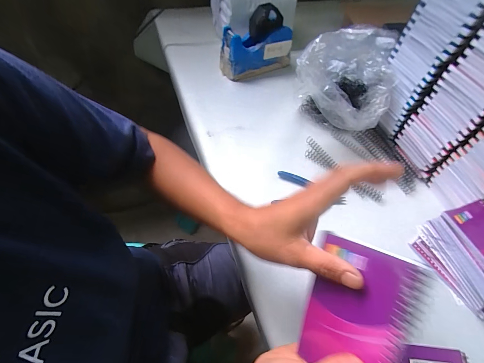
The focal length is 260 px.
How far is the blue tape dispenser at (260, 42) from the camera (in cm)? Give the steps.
Edge pixels: (258, 5), (258, 75)
Actual size ≈ 15.3 cm
Apparent size = 75 - 5 = 70 px
Depth = focal length * actual size / apparent size = 260 * 15.3 / 70 = 56.8 cm
